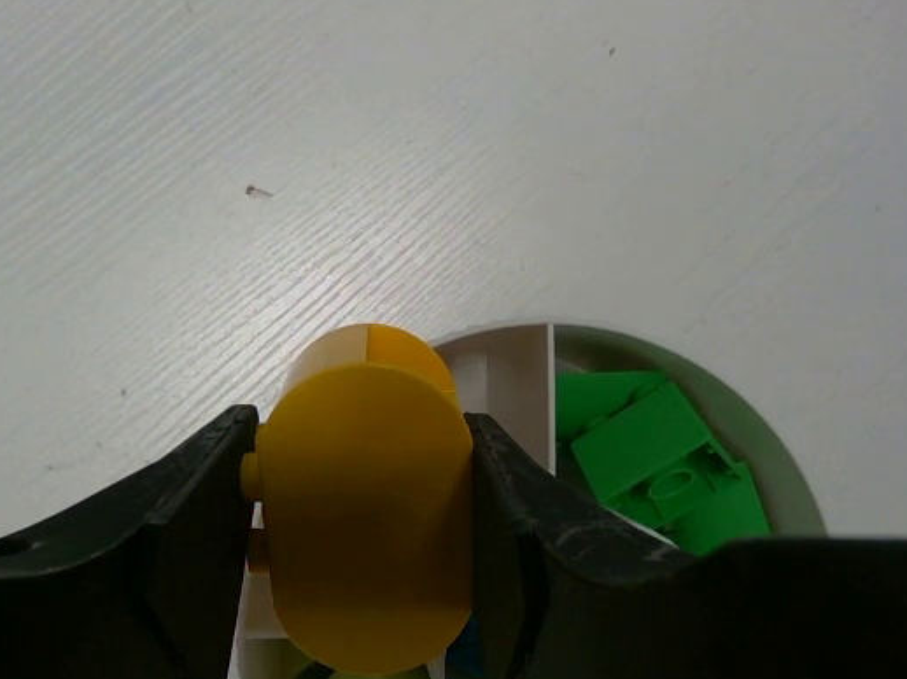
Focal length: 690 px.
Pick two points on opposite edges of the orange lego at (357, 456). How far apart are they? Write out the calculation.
Physical size ≈ 6.9 cm
Edges: (357, 324), (357, 674)
Apparent size = 674 − 324 = 350 px
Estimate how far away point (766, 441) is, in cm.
17.2
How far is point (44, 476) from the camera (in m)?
0.25
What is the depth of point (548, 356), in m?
0.16
